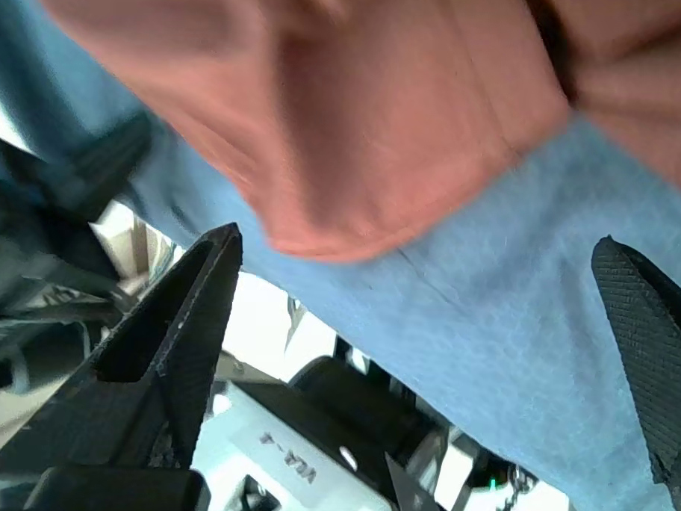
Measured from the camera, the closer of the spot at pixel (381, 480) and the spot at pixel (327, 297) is the spot at pixel (327, 297).
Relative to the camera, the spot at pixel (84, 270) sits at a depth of 10.1 inches.
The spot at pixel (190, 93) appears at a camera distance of 7.7 inches.
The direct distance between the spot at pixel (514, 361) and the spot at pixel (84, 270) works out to 8.5 inches.
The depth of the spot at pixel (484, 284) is 7.0 inches.
